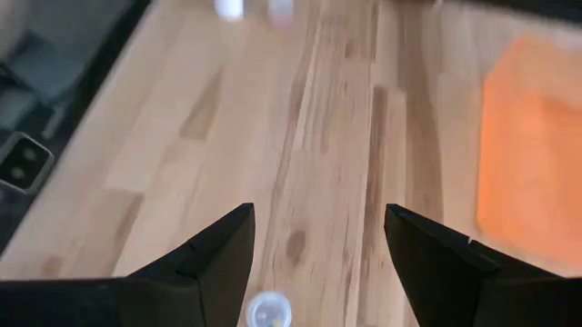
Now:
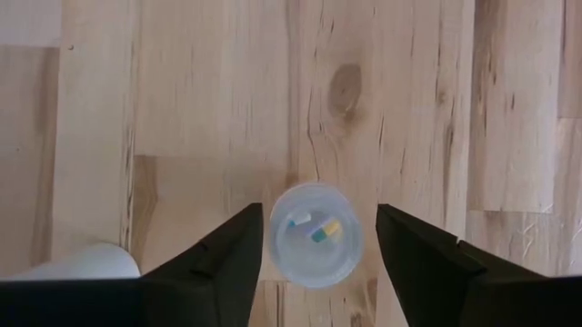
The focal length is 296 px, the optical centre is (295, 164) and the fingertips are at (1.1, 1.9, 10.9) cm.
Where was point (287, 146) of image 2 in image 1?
[260, 269]
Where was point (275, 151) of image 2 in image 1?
[253, 270]
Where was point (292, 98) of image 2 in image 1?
[267, 243]
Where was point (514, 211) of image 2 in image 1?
out of view
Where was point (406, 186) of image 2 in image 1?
[323, 306]
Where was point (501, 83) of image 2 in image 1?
[377, 252]
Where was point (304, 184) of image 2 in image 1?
[266, 291]
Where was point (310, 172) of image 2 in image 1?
[270, 286]
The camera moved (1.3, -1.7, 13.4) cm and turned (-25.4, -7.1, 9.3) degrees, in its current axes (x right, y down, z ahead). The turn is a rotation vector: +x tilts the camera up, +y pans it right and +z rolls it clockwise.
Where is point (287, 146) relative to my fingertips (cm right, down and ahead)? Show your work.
Same point in image 1: (260, 269)
Lens distortion: small
With the camera's turn undone = (260, 269) rotated by (25.4, 7.1, -9.3) degrees = (304, 135)
Disparity in x = 304 - 287 = 17 px
Pixels from centre = 304 - 295 = 9 px
Depth = (focal length * move right - pixels from centre * move ahead) / disparity = (296 * 1.3 - 9 * 13.4) / 17 = (384.8 - 120.6) / 17 = 264.2 / 17 = 15.5 cm
Right of the camera = (x - centre x) * depth / focal length = (287 - 295) * 15.5 / 296 = -0.4 cm
Down from the camera = (y - centre y) * depth / focal length = (146 - 164) * 15.5 / 296 = -0.9 cm
From the fingertips = (right, down, depth) - fingertips = (-0.4, -0.9, 15.5) - (1.1, 1.9, 10.9) = (-1.5, -2.8, 4.6) cm
Between the fingers? no
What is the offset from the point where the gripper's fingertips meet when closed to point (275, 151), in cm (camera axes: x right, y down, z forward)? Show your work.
Same point in image 1: (253, 270)
Lens distortion: small
With the camera's turn undone = (253, 270) rotated by (25.4, 7.1, -9.3) degrees = (298, 137)
Disparity in x = 298 - 275 = 23 px
Pixels from centre = 298 - 295 = 3 px
Depth = (focal length * move right - pixels from centre * move ahead) / disparity = (296 * 1.3 - 3 * 13.4) / 23 = (384.8 - 40.2) / 23 = 344.6 / 23 = 15.0 cm
Right of the camera = (x - centre x) * depth / focal length = (275 - 295) * 15.0 / 296 = -1.0 cm
Down from the camera = (y - centre y) * depth / focal length = (151 - 164) * 15.0 / 296 = -0.7 cm
From the fingertips = (right, down, depth) - fingertips = (-1.0, -0.7, 15.0) - (1.1, 1.9, 10.9) = (-2.1, -2.6, 4.1) cm
Between the fingers? no
